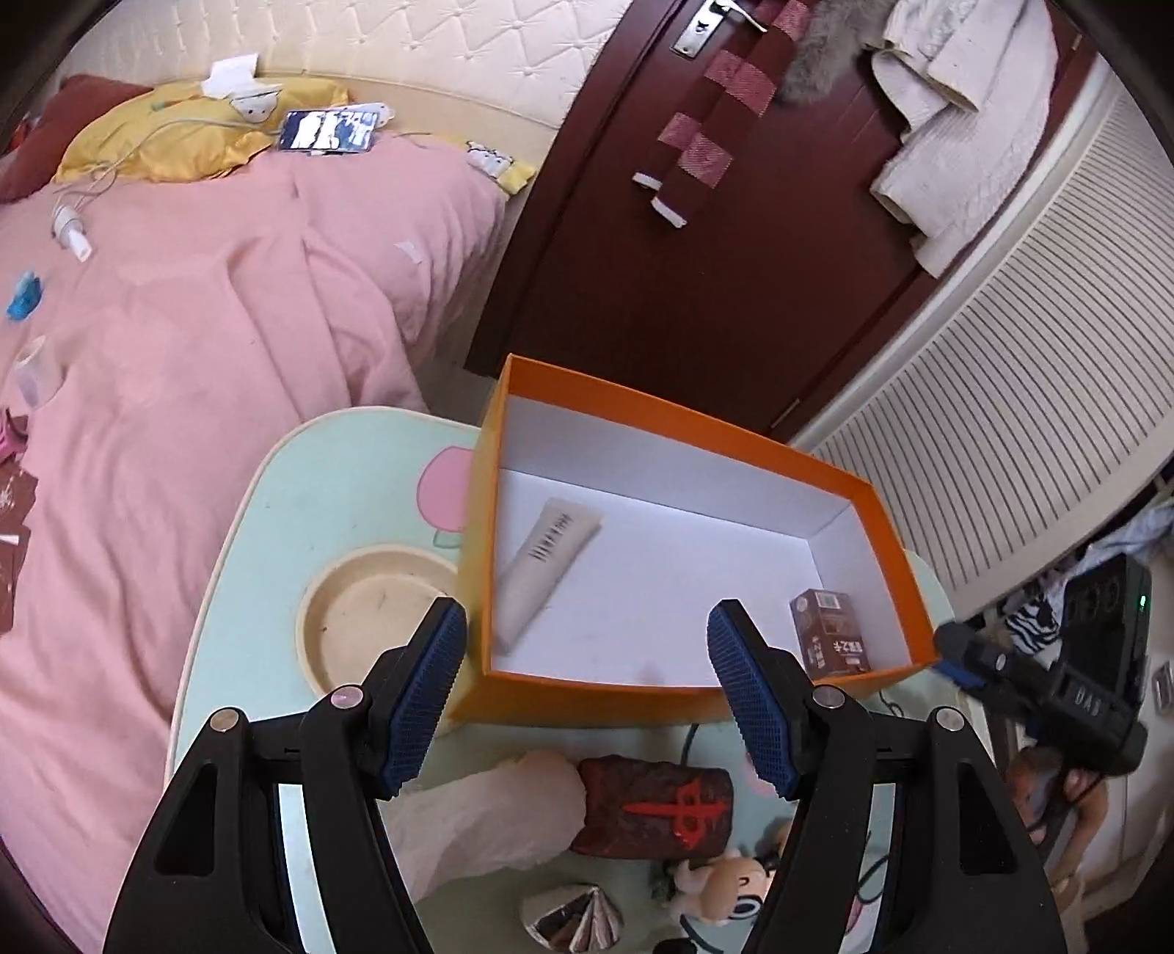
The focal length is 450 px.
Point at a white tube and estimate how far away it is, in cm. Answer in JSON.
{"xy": [548, 569], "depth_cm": 19.3}
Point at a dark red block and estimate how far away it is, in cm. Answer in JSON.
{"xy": [653, 806], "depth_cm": 12.3}
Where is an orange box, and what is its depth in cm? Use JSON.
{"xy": [888, 527], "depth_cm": 23.6}
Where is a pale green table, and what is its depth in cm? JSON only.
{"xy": [324, 514], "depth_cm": 17.0}
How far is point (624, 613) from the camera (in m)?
0.200
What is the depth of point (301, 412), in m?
0.260
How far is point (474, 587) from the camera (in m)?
0.127
